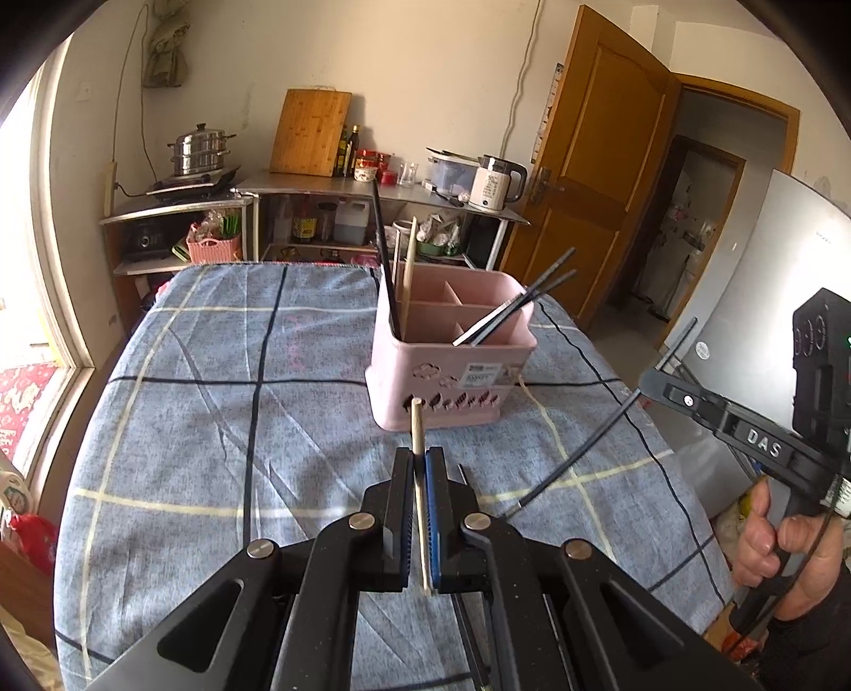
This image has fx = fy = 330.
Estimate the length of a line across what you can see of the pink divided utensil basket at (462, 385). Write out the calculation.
Real size ≈ 17.2 cm
Edge pixels: (443, 427), (460, 267)
Size in pixels = √((460 − 443)² + (427 − 267)²) = 161 px
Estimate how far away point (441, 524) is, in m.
0.079
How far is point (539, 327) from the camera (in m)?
0.566
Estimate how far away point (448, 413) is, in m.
0.345
